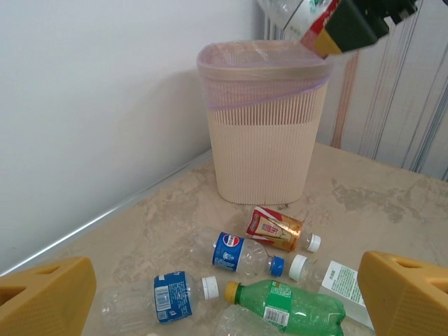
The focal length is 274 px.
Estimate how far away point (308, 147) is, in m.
0.502
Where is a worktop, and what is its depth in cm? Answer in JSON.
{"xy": [392, 209], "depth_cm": 57.3}
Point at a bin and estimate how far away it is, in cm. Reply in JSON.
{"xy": [262, 140], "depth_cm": 48.0}
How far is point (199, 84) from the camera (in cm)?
78.7
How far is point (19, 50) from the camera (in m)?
0.460
